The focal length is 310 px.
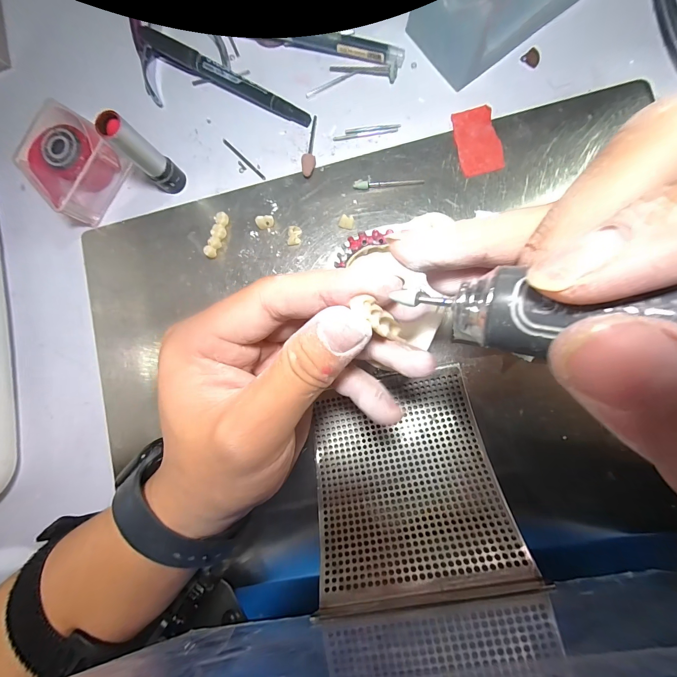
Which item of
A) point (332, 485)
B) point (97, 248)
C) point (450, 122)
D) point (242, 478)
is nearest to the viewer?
point (242, 478)

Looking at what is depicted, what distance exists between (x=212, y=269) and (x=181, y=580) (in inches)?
7.41

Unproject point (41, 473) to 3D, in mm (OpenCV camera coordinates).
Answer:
(-224, 102, 237)

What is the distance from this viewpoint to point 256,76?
22.9cm

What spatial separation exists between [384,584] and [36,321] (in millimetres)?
301

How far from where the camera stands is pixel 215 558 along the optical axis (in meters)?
0.155

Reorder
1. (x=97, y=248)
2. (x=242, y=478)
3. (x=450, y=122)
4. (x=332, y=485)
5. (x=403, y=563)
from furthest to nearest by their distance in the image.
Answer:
(x=97, y=248)
(x=450, y=122)
(x=332, y=485)
(x=403, y=563)
(x=242, y=478)

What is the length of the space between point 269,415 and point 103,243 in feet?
0.737

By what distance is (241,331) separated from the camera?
11.8 centimetres

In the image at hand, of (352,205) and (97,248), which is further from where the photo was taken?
(97,248)

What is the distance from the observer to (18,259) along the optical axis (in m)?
0.248

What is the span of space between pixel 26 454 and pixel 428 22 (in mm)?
415

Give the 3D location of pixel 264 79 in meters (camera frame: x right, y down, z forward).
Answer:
(-0.054, -0.188, 0.228)

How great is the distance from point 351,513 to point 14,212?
33.7 centimetres

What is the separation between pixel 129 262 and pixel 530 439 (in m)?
0.285

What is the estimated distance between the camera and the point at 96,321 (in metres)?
0.236

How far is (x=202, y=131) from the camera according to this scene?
0.767 feet

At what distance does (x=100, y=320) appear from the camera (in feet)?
0.774

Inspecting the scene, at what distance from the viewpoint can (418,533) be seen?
0.525 feet

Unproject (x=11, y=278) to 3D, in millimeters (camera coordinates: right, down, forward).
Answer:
(-256, -47, 247)

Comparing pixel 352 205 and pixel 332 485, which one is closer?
pixel 332 485

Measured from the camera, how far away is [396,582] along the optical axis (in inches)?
5.75
